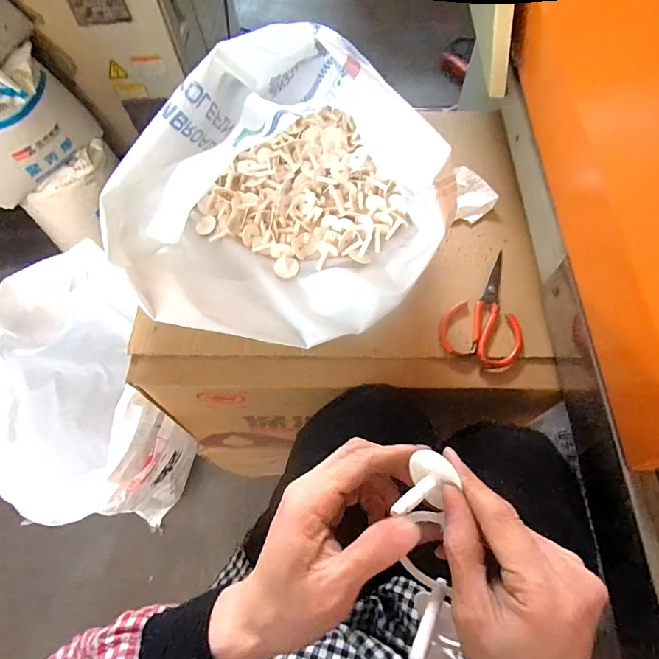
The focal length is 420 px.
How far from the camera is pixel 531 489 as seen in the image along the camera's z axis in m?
0.474

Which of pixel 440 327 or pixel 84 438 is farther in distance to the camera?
pixel 84 438

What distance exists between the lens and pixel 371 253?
59.7cm

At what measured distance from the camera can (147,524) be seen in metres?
1.151

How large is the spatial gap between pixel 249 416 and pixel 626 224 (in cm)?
55.8

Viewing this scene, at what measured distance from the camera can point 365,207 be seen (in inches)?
24.06

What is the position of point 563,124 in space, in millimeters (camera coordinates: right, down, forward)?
(279, -244, 500)

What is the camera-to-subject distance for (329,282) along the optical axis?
56.8cm

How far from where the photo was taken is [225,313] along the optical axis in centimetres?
52.0

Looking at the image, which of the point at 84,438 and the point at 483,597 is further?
the point at 84,438

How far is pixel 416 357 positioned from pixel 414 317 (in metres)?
0.057

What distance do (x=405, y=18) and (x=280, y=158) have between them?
1185 mm

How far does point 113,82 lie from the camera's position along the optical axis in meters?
0.927

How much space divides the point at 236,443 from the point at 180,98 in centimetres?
59.2

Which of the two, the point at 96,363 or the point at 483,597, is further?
the point at 96,363

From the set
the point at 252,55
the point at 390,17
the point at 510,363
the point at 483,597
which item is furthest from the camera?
the point at 390,17

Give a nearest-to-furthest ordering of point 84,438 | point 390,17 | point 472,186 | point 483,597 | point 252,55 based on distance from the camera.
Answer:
point 483,597
point 252,55
point 472,186
point 84,438
point 390,17

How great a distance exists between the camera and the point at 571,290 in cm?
50.5

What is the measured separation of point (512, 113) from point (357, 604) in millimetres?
649

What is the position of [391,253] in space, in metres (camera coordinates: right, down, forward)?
(0.087, -0.105, 0.582)

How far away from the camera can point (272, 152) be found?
59.5 cm

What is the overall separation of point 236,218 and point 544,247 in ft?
1.389

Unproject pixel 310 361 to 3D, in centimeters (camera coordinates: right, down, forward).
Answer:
(-2.5, 4.2, 55.4)
